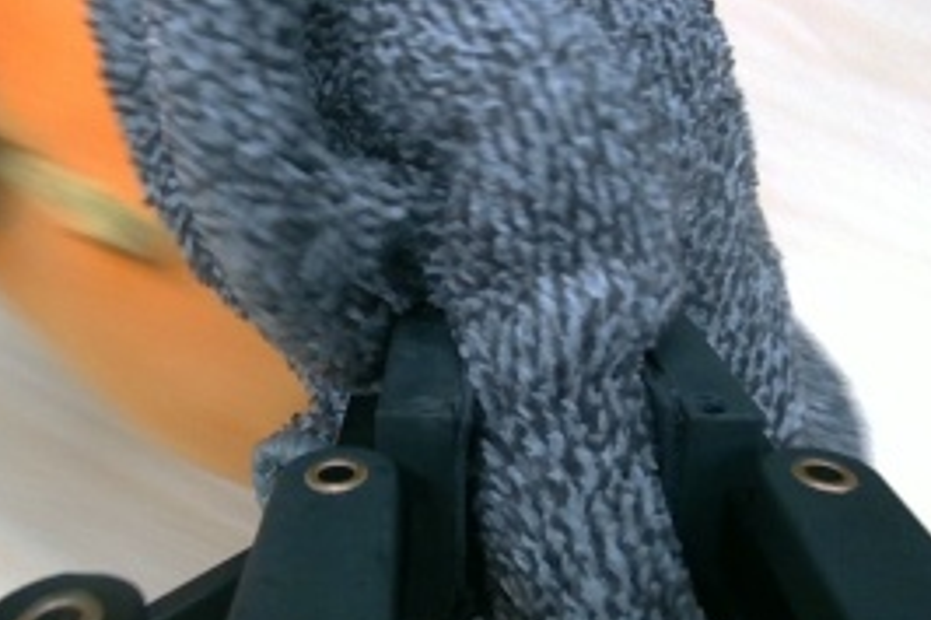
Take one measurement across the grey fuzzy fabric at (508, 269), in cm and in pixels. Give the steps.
True size ~ 6.2 cm
Edges: (281, 348), (754, 185)
Size in pixels = sqrt((754 - 281)**2 + (348 - 185)**2) = 500 px
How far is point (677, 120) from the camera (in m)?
0.087
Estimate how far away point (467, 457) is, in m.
0.077
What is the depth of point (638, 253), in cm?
7.9
